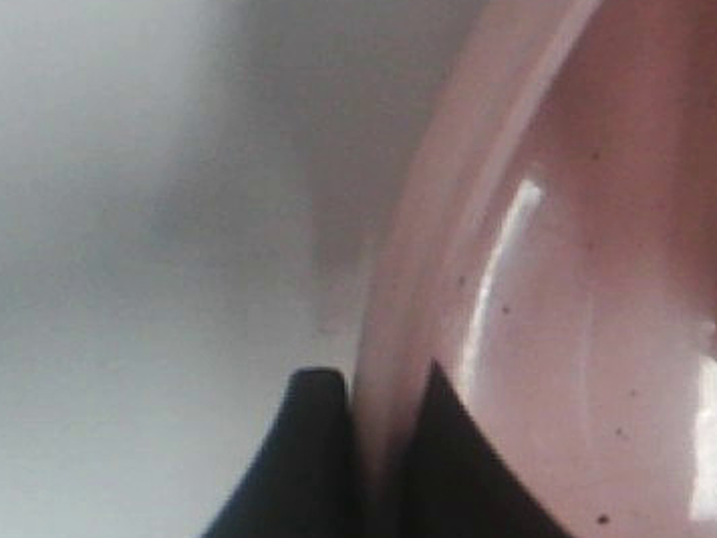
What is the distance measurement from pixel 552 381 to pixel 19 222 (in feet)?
0.237

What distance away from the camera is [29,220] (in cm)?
12.6

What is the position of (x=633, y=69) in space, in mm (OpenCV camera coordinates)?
(35, -25, 126)

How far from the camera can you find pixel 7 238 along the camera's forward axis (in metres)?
0.126

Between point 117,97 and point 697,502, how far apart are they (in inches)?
3.95

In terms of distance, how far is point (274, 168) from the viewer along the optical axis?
13.2cm

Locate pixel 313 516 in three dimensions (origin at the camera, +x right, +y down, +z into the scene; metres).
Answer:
(-0.004, 0.020, 0.086)

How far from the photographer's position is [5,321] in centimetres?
13.0

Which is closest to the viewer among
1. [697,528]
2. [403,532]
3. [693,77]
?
[403,532]

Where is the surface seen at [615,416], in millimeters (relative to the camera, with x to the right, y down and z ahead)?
(36, 20, 143)

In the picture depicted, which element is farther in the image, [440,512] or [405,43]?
[405,43]

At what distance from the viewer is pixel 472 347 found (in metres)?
0.129

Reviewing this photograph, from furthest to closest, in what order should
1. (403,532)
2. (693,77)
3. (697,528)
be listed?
(697,528) > (693,77) > (403,532)

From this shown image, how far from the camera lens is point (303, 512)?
8.6cm

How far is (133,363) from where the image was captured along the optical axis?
137 millimetres

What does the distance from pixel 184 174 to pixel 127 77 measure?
0.57 inches

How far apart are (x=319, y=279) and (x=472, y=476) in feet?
0.173

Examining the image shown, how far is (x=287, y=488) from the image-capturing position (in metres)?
0.090

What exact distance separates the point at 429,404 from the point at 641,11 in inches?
2.26

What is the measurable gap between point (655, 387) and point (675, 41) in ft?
0.159

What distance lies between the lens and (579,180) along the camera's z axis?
0.130m

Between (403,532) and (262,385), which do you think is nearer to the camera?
(403,532)

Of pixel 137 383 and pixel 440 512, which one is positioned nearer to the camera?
pixel 440 512
